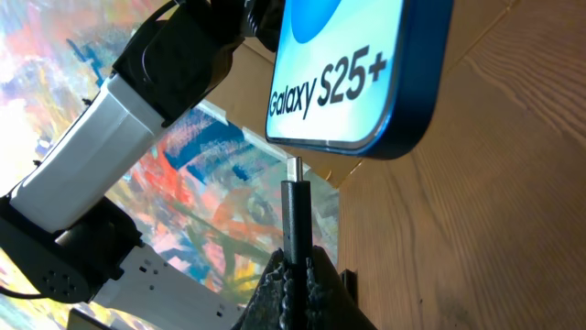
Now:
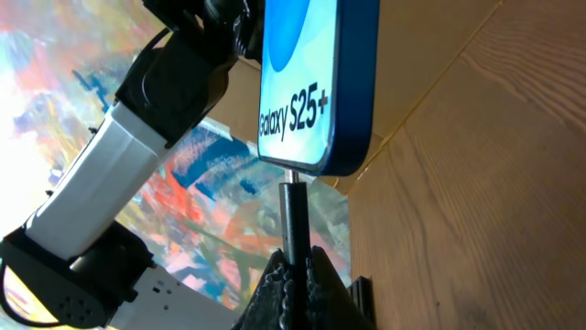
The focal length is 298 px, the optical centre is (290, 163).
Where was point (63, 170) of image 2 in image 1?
[51, 142]
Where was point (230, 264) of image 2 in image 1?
[216, 249]
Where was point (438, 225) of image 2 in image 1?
[427, 224]
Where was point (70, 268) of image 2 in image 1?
[56, 241]
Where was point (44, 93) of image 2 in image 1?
[35, 60]
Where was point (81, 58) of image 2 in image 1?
[76, 26]
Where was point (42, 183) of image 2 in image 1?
[28, 154]
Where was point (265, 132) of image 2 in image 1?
[277, 111]
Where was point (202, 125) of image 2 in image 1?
[199, 107]
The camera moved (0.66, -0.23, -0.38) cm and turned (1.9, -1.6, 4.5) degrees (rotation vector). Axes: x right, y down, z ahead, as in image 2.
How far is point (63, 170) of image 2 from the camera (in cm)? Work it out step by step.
Same point in image 1: (51, 142)
Lens distortion: small
With the camera's turn undone = (51, 142) rotated by (-1.9, 1.6, -4.5) degrees = (64, 170)
Disparity in x = 64 - 63 = 1 px, too small to triangulate
Depth by eye ≈ 102.3 cm
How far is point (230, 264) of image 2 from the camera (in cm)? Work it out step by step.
Same point in image 1: (216, 249)
Lens distortion: small
With the camera's turn undone = (216, 249) rotated by (-1.9, 1.6, -4.5) degrees = (231, 264)
Disparity in x = 231 - 230 = 1 px, too small to triangulate
Depth by eye ≈ 117.0 cm
